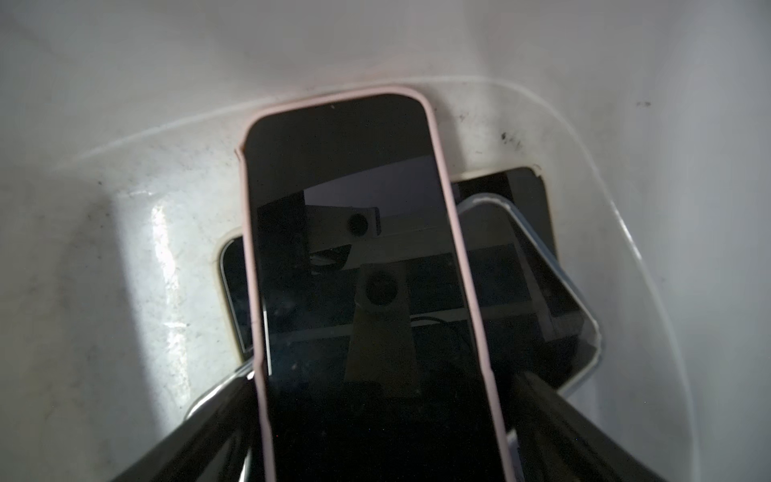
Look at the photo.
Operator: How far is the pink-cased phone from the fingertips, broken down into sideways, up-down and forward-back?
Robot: Roughly 4.2 cm left, 0.5 cm up and 0.1 cm forward.
